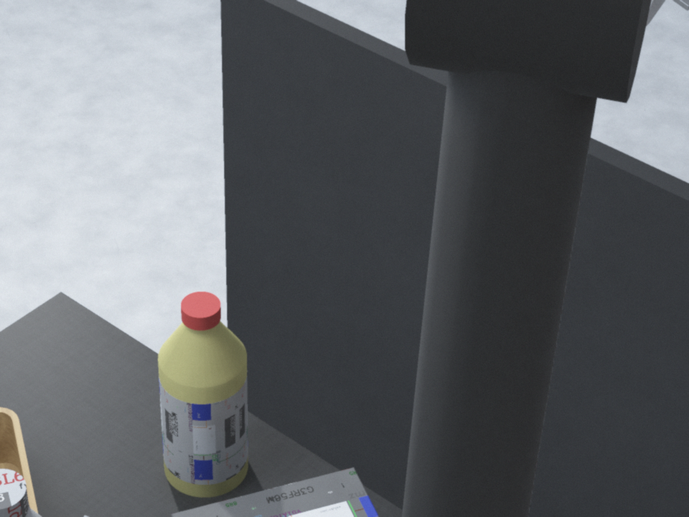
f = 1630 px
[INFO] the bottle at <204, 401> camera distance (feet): 4
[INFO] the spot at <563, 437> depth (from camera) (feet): 5
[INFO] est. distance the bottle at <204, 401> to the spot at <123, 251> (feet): 5
